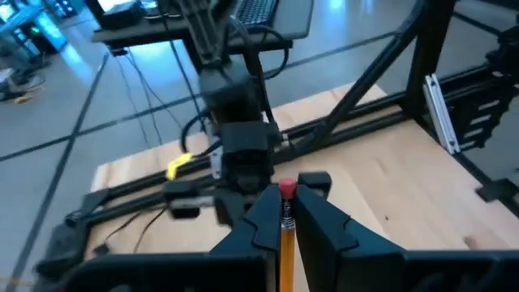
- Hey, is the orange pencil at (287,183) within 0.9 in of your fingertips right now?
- Yes
